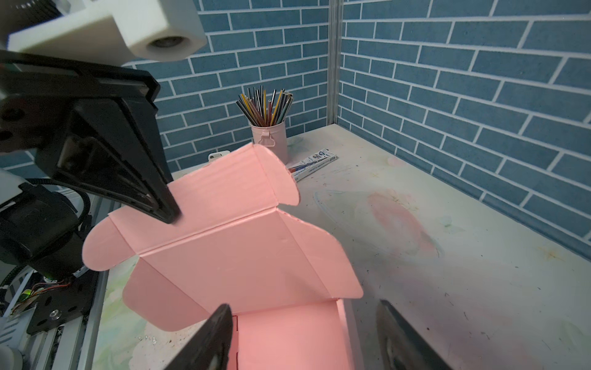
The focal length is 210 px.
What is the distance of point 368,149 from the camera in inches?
25.76

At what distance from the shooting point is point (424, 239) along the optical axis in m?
0.390

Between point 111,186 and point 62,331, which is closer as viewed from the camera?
point 111,186

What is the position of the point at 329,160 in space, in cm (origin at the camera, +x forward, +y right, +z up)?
(60.3, 8.4, 8.9)

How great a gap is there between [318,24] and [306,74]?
5.43 inches

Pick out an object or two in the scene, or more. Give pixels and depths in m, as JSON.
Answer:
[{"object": "flat pack", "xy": [315, 162], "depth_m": 0.583}, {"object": "pencil cup", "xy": [268, 137], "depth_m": 0.536}]

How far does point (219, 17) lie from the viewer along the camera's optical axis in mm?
540

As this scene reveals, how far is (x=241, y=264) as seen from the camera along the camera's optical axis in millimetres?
162

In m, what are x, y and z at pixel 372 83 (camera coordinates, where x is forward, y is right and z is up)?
(0.651, 0.226, 0.322)

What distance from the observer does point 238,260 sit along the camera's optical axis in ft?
0.528

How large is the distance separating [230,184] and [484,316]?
375 millimetres

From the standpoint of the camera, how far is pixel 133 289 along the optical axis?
179 millimetres

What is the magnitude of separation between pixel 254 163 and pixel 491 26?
1.726 feet

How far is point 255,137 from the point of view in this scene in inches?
21.58

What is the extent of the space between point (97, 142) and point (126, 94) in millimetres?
36

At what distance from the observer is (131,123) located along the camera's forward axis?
0.136 meters

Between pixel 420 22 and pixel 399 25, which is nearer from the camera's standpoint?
pixel 420 22

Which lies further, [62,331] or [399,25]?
[399,25]
